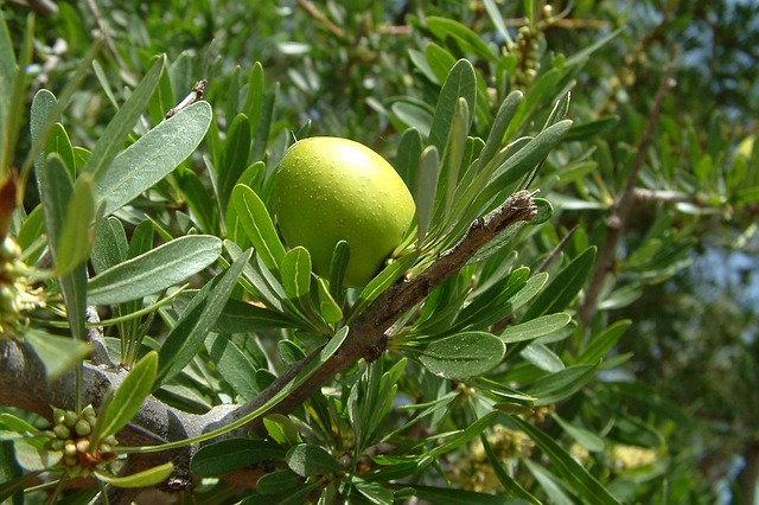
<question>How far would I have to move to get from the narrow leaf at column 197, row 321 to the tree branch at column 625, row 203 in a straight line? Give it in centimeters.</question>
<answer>About 23.8 cm</answer>
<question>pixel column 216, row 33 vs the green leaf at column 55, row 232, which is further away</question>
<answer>Pixel column 216, row 33</answer>
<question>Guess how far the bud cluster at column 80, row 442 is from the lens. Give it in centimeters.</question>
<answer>About 25.0 cm</answer>
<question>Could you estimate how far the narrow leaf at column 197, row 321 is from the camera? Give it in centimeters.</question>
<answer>About 25.2 cm</answer>
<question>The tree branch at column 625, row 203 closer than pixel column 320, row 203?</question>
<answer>No</answer>
